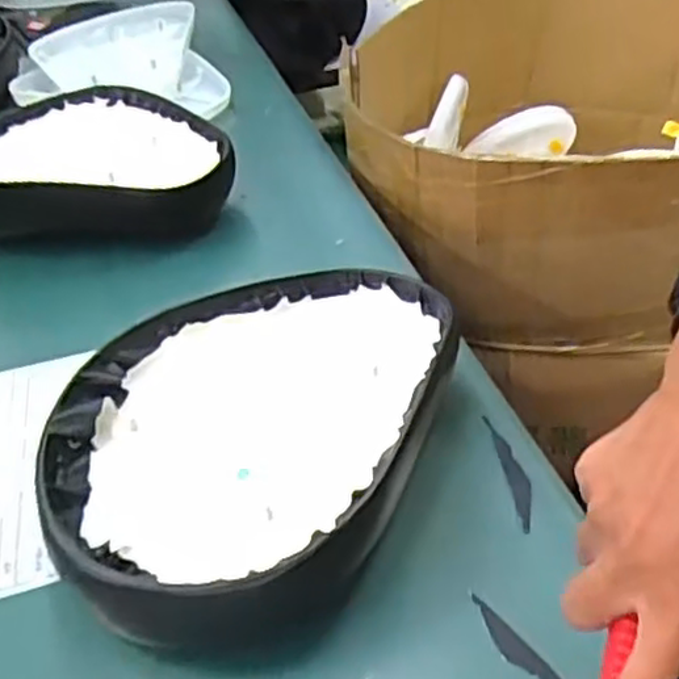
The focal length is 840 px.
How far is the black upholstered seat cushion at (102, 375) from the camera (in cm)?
54.0
